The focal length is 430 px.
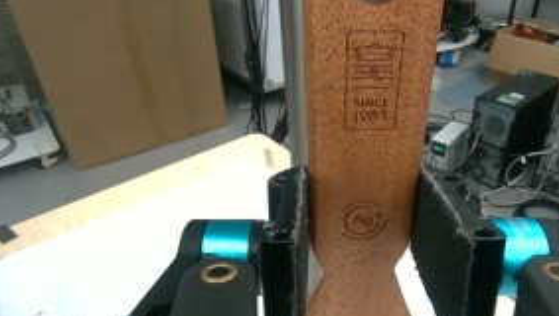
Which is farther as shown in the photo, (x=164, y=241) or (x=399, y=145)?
(x=164, y=241)

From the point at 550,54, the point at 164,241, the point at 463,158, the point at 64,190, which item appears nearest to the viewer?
the point at 164,241

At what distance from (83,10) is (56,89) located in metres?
0.34

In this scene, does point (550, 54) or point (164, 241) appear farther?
point (550, 54)

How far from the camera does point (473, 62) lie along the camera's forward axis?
2.87 metres

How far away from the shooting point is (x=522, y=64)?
7.652ft

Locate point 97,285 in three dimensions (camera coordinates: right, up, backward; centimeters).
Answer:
(-21.8, -15.5, -52.9)

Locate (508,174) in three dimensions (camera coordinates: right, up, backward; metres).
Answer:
(0.904, -0.066, -1.616)

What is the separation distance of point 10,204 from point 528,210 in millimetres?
2048

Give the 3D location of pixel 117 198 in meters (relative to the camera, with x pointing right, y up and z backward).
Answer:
(-0.253, -0.065, -0.698)

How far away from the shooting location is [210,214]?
2.061 feet

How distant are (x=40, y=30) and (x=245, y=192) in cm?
146.9

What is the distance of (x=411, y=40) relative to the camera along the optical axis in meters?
0.08

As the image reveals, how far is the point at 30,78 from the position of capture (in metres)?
2.53

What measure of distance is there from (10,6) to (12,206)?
760 mm

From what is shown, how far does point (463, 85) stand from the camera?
2.55 metres

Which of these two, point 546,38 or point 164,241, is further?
point 546,38

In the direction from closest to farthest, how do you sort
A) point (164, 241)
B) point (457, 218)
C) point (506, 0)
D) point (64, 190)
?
point (457, 218) → point (164, 241) → point (64, 190) → point (506, 0)

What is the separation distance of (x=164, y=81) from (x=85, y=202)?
56.58 inches

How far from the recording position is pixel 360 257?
94 millimetres

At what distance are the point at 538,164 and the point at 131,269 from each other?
156.9cm

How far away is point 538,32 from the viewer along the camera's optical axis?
2.41 metres

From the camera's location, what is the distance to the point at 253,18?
1620mm
